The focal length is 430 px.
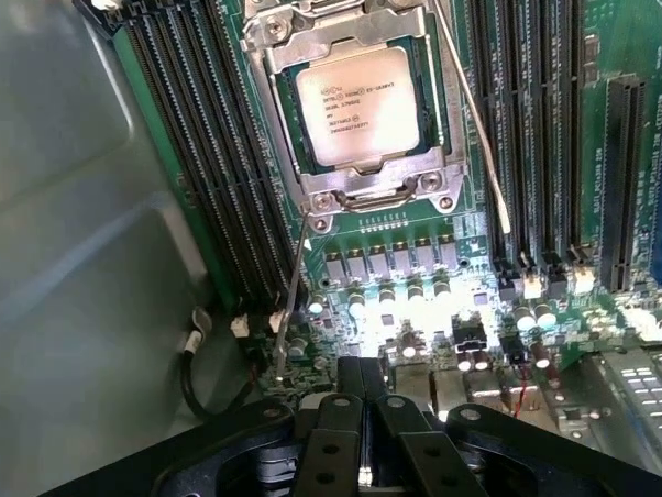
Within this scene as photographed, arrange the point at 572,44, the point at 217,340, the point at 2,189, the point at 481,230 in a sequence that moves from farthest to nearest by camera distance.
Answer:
the point at 217,340 > the point at 481,230 > the point at 572,44 > the point at 2,189

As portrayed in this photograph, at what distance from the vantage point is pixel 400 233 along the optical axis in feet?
0.65

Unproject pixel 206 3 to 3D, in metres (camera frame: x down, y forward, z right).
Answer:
(-0.090, 0.157, -0.046)

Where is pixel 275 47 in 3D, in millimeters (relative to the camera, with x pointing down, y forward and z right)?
(-75, 161, -21)

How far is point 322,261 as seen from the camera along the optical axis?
0.21 metres

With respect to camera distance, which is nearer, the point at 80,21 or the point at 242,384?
the point at 80,21

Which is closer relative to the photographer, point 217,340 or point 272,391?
point 217,340

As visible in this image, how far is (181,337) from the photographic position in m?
0.20

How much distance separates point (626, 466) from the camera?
0.08 metres

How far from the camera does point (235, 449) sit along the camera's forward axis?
9.1 cm

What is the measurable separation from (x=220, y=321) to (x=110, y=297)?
7.8 centimetres

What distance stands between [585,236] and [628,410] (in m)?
0.08

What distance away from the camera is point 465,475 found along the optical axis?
75mm

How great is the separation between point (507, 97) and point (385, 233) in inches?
2.94

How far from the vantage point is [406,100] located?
163mm

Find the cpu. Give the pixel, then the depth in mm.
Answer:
(360, 103), 165 mm

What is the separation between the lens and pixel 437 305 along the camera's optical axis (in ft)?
0.70
